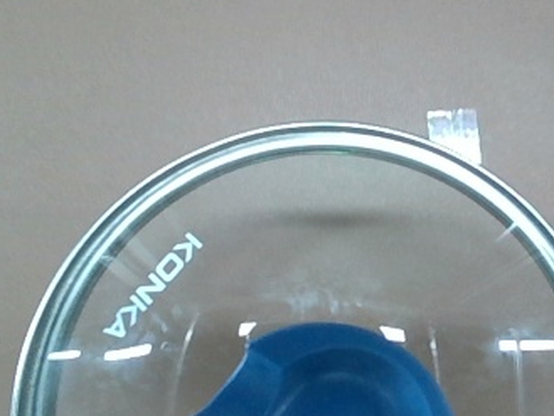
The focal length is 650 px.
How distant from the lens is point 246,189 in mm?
305

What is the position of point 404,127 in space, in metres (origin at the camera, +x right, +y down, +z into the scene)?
(0.063, -0.039, 0.314)

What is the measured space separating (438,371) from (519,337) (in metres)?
0.041

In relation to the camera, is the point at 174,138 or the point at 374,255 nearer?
the point at 374,255

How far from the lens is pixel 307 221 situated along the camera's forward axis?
0.306m

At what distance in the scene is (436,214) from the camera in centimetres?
30.4

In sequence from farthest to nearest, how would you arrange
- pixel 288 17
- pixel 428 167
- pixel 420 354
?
1. pixel 288 17
2. pixel 420 354
3. pixel 428 167

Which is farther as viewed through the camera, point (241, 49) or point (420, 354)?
point (241, 49)

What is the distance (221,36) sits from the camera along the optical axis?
1.072 ft

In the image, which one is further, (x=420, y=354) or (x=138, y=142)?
(x=138, y=142)

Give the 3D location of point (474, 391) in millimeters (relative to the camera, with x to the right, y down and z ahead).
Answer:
(93, 86, 295)

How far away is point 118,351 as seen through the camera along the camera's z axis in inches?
10.49

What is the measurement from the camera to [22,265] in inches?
13.09

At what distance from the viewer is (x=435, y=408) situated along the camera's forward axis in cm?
13.5

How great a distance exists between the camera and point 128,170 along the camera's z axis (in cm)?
32.9

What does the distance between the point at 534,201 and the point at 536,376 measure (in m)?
0.084

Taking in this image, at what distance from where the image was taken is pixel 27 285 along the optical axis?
1.088 ft

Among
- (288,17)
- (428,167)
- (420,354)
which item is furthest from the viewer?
(288,17)

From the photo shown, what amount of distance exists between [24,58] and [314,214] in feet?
0.531

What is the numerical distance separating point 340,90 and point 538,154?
3.97 inches

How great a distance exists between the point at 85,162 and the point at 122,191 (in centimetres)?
2.3

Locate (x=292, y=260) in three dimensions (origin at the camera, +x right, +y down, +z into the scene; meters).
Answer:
(0.008, 0.024, 0.305)
